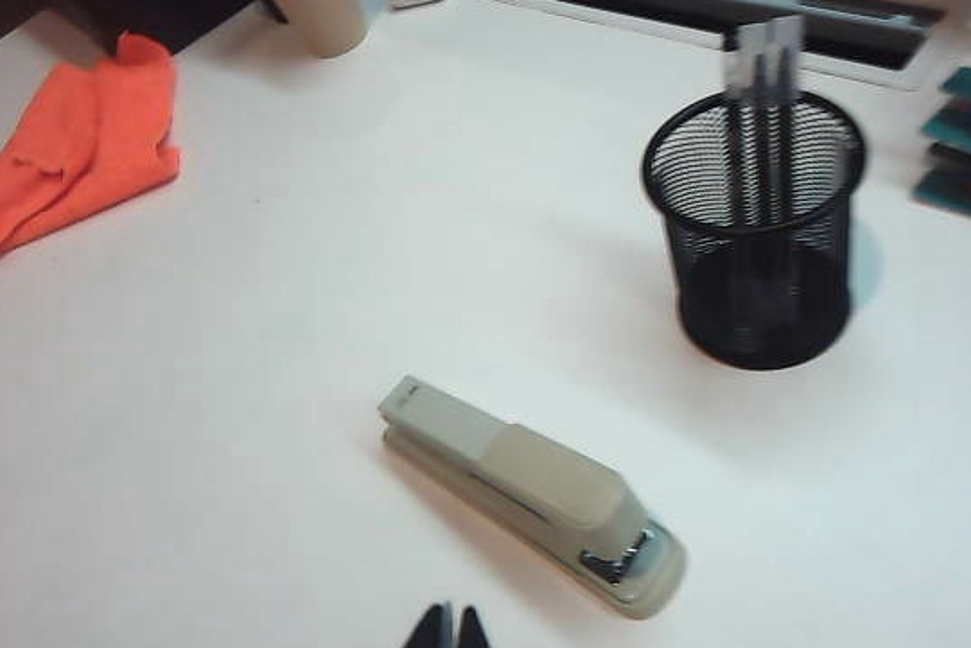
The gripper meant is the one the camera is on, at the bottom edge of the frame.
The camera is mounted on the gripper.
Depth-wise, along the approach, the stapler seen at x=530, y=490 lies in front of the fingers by 17.2 cm.
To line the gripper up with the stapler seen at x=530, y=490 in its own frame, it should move 0.6 cm to the right and 14.5 cm down.
